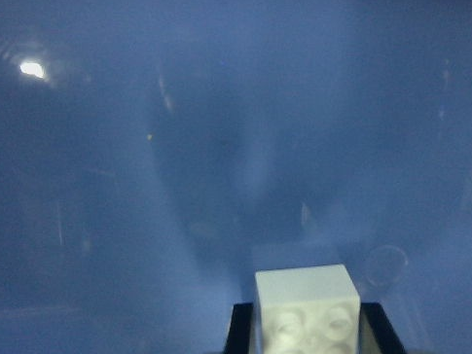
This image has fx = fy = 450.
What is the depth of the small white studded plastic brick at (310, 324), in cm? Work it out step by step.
True span ≈ 3.0 cm
Opposite edges: (262, 328), (357, 321)
Apparent span = √((357 − 262)² + (328 − 321)²) = 95 px
Distance from the camera = focal length × true span ÷ apparent span = 450 × 3.0 ÷ 95 = 14.2 cm
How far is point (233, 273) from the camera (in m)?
0.158
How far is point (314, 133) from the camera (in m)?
0.144
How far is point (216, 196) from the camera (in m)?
0.147
